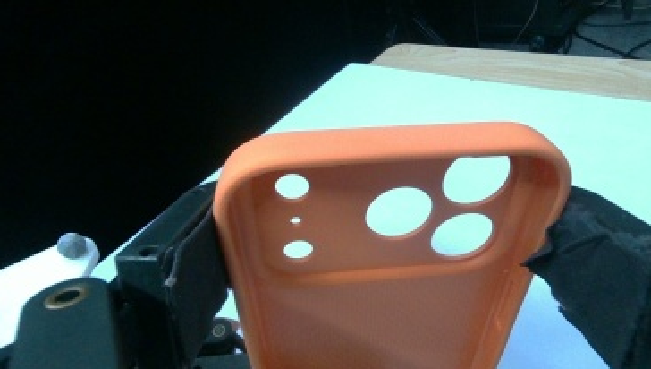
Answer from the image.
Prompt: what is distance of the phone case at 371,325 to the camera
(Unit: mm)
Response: 105 mm.

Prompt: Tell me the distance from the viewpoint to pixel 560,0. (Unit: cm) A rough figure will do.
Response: 137 cm.

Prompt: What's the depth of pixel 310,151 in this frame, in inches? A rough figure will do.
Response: 3 in.

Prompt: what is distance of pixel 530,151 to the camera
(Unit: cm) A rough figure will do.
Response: 7 cm.

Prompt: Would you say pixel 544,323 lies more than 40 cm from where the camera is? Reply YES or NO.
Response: NO.

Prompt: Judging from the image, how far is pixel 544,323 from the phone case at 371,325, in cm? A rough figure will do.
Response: 17 cm.

